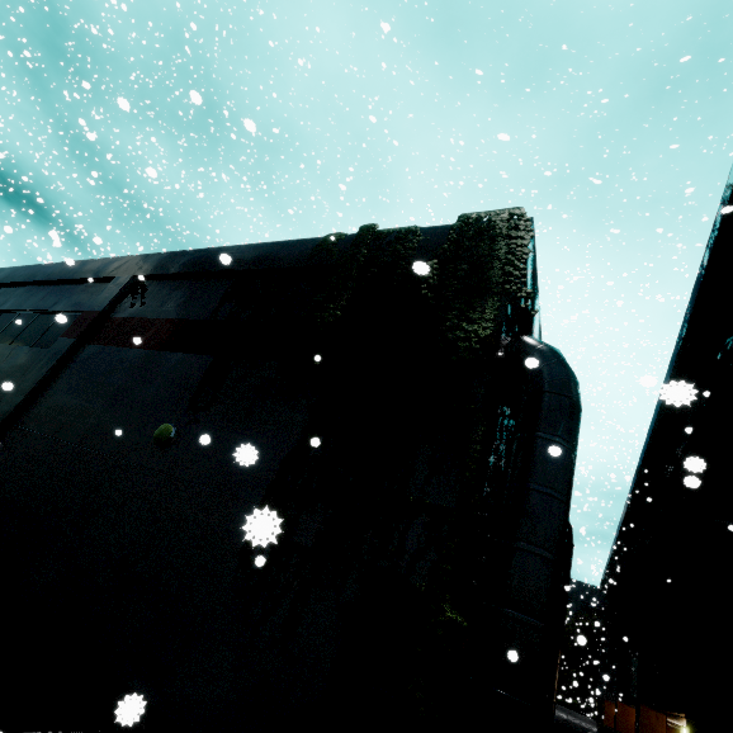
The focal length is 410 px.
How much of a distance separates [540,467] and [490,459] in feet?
4.28

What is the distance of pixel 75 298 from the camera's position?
13.4 m

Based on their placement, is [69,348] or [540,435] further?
[69,348]

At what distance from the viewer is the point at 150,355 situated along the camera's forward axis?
31.4 ft

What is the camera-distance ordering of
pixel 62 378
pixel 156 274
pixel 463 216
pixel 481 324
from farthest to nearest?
1. pixel 156 274
2. pixel 62 378
3. pixel 463 216
4. pixel 481 324

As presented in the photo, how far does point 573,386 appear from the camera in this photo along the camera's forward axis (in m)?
6.59

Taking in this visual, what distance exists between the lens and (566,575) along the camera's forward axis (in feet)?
38.8

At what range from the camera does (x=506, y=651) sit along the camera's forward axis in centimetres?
466

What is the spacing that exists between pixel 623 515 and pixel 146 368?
29530 millimetres

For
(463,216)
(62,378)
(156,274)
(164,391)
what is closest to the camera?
(463,216)

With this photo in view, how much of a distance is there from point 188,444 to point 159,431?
0.69 metres

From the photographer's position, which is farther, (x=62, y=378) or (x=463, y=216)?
(x=62, y=378)

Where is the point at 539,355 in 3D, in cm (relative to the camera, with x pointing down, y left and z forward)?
(-18, -298, 693)

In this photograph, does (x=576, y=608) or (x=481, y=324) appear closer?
(x=481, y=324)

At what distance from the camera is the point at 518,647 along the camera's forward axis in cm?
467

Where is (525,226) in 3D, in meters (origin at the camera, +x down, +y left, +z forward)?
(-2.42, -2.77, 7.08)

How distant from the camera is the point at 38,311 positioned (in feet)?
46.4

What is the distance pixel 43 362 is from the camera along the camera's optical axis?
10975 mm

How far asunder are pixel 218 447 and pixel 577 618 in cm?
5626

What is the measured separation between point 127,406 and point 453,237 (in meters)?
7.52

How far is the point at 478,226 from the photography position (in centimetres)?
751

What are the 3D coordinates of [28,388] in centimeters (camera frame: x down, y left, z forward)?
(57, 853, 1037)

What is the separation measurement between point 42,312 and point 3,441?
6.13 metres
